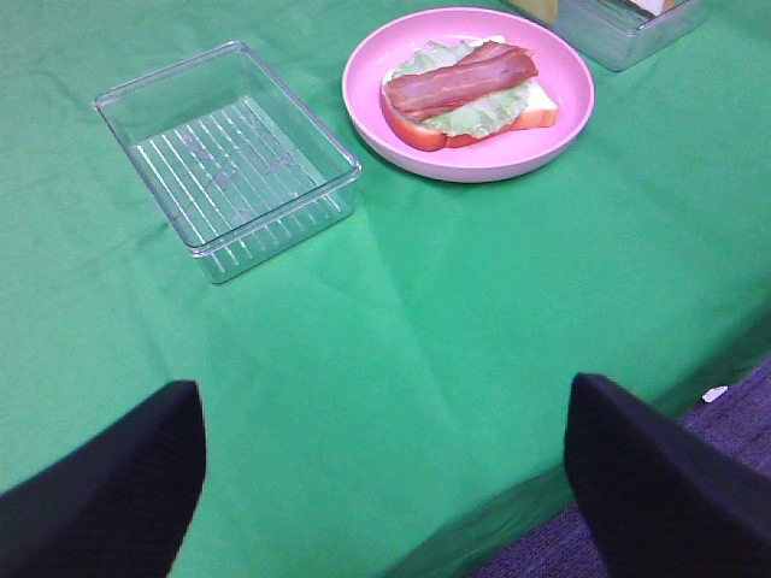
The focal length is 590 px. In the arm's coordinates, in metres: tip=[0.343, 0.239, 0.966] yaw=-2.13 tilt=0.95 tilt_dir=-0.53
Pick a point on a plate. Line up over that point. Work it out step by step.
Plate: pixel (482, 169)
Where the gripper would land: (383, 570)
Offset right in the image ≈ 0.073 m
Offset up in the image ≈ 0.270 m
Image right, in the arm's axes = (cos(yaw), sin(yaw)) = (cos(-2.13), sin(-2.13)) = (-0.531, -0.848)
Image up, in the arm's axes = (-sin(yaw), cos(yaw)) = (0.848, -0.531)
Move = offset right × image right + offset up × image up = 0.073 × (-0.531, -0.848) + 0.270 × (0.848, -0.531) = (0.190, -0.205) m
New position = tip + move = (0.343, 0.239) + (0.190, -0.205) = (0.533, 0.034) m
Distance to move = √(0.190² + (-0.205)²) = 0.280 m
Lined up already (within 0.02 m)? 0.280 ≥ 0.02, so no
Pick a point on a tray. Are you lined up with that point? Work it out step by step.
Tray: pixel (229, 169)
Where the gripper would land: (383, 570)
Offset right in the image ≈ -0.129 m
Offset up in the image ≈ 0.295 m
Image right, in the arm's axes = (cos(yaw), sin(yaw)) = (cos(-2.13), sin(-2.13)) = (-0.531, -0.848)
Image up, in the arm's axes = (-sin(yaw), cos(yaw)) = (0.848, -0.531)
Move = offset right × image right + offset up × image up = -0.129 × (-0.531, -0.848) + 0.295 × (0.848, -0.531) = (0.319, -0.047) m
New position = tip + move = (0.343, 0.239) + (0.319, -0.047) = (0.662, 0.192) m
Distance to move = √(0.319² + (-0.047)²) = 0.322 m
Lined up (within 0.02 m)? 0.322 ≥ 0.02, so no
